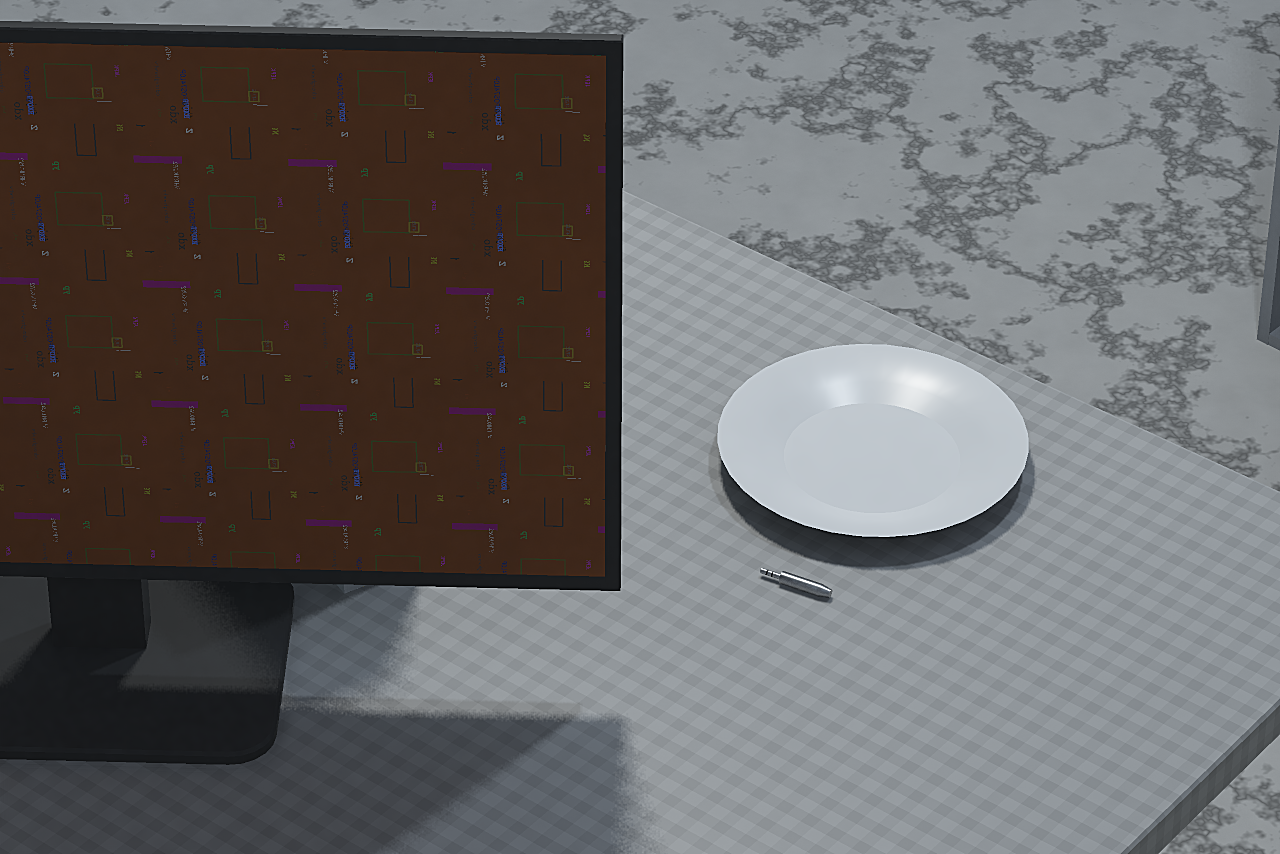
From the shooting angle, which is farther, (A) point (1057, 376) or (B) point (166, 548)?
(A) point (1057, 376)

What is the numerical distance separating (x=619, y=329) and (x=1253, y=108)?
2259mm

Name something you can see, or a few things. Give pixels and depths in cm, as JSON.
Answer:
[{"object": "plate", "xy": [873, 440], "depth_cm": 297.1}]

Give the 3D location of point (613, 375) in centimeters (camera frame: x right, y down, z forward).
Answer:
(-1.5, -2.9, 265.3)

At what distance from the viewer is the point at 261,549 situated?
2738mm

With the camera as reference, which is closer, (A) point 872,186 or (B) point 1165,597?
(B) point 1165,597

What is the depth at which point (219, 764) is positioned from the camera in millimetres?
2736

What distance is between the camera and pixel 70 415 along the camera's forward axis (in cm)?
268.2

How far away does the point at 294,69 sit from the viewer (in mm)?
2532

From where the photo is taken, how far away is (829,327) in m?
3.069

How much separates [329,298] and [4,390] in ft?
0.650

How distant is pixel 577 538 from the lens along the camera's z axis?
272.6 centimetres

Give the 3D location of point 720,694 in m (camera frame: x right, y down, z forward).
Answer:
(0.047, 0.157, 2.787)

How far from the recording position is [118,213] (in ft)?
8.511

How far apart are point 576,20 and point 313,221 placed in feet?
7.663

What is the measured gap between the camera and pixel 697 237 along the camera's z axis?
314.7cm

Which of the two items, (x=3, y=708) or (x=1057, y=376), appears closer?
(x=3, y=708)

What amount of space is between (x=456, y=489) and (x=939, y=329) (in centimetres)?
183.2
